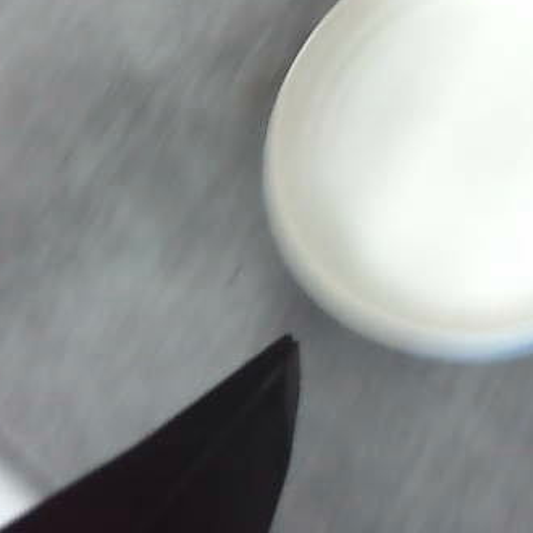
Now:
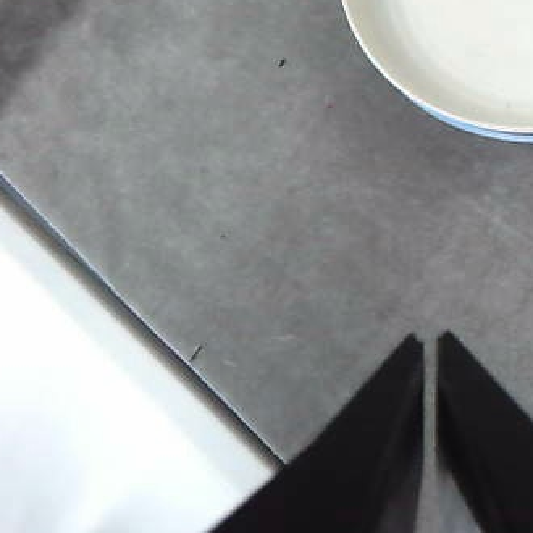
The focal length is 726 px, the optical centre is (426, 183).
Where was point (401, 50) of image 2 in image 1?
[346, 261]
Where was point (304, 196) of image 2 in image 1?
hidden
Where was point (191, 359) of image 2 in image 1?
out of view
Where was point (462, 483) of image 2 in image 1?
on the gripper
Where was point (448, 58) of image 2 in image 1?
[395, 262]
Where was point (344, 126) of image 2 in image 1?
[302, 342]
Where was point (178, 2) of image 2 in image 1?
[129, 224]
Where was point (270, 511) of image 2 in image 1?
on the gripper
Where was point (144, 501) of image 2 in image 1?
out of view
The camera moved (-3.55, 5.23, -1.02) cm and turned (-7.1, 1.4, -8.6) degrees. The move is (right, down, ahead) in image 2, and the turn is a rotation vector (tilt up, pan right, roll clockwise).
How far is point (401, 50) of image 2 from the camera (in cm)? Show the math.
Same point in image 1: (346, 261)
Lens distortion: small
Without the rotation = (346, 261) rotated by (7.1, -1.4, 8.6) degrees = (324, 157)
Parallax in y = 157 − 50 = 107 px
Pixels from centre = 157 − 183 = -26 px
Depth = (focal length × move down − pixels from centre × move ahead) ÷ parallax = (726 × 5.23 − (-26) × (-1.02)) ÷ 107 = (3796.98 − 26.52) ÷ 107 = 3770.46 ÷ 107 = 35.2 cm
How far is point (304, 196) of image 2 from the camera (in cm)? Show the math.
Same point in image 1: hidden, so can't triangulate
Depth ≈ 36.9 cm
